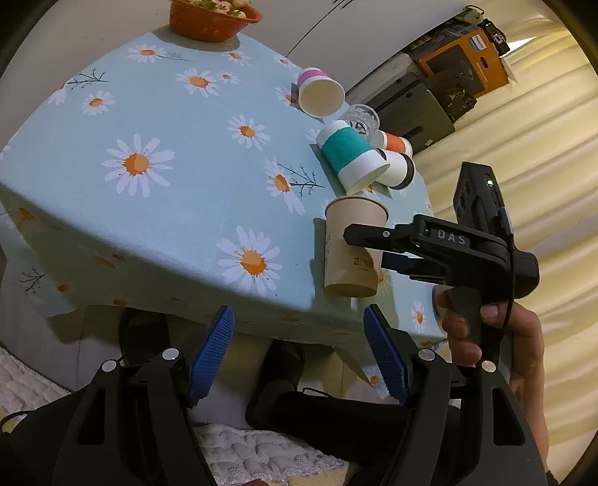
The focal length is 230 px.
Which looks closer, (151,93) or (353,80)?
(151,93)

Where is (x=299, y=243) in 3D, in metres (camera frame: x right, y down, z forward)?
(-0.001, -0.006, 0.231)

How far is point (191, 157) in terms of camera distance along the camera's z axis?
0.182 meters

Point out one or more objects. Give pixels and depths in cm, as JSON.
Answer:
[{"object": "orange cup", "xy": [395, 144], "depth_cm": 40.2}, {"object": "pink-topped cup", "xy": [318, 93], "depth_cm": 30.1}]

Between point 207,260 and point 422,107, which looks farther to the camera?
point 422,107

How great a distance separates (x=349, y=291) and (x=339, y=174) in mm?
163

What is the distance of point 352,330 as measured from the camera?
28.0 centimetres

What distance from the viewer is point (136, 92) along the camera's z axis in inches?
6.13

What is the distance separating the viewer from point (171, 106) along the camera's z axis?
0.181 meters

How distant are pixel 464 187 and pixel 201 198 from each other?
24.5 cm

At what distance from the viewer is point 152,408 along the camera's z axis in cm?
4.5

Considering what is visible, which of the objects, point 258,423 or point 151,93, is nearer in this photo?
point 151,93

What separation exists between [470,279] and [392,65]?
1604mm

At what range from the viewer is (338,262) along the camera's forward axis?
20.4 cm

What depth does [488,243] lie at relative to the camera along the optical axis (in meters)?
0.120

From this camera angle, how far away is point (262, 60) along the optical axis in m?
0.323

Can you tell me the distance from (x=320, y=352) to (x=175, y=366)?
73.0 centimetres

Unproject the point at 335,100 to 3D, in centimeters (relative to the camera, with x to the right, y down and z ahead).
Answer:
(5.8, -24.2, 31.5)
